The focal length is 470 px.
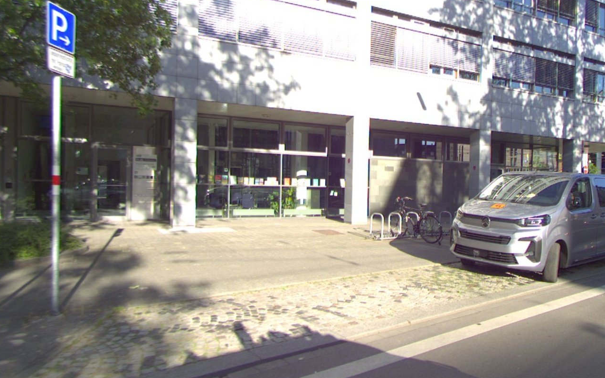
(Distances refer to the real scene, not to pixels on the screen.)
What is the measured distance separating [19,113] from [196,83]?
5366mm

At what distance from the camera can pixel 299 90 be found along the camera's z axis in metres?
15.5

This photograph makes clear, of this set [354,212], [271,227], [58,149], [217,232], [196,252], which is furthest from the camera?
[58,149]

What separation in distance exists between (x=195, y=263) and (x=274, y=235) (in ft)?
14.3

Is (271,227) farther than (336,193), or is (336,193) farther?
(336,193)

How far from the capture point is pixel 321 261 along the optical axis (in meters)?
8.56

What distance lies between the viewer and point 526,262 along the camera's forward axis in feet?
24.4

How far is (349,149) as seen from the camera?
656 inches

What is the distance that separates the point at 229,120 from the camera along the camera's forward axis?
17213mm

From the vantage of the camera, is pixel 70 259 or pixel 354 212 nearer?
pixel 70 259

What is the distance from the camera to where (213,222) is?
1547 centimetres

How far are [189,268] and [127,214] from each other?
899 centimetres

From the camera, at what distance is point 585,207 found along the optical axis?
8.11m

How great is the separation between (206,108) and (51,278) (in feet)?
33.1

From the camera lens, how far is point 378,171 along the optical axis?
19811 millimetres

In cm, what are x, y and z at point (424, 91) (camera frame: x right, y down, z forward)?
(462, -353, 1753)

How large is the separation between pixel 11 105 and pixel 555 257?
15018mm

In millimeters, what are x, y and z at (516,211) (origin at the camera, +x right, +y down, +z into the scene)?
(3589, 352, 7630)

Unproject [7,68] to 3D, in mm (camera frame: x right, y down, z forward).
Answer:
(-7260, -2877, 12261)

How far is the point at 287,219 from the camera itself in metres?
16.9

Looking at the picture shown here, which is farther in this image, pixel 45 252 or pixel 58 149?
pixel 58 149

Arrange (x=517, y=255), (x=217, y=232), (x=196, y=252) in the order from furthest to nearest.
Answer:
(x=217, y=232) → (x=196, y=252) → (x=517, y=255)

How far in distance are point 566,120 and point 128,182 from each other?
18704 mm
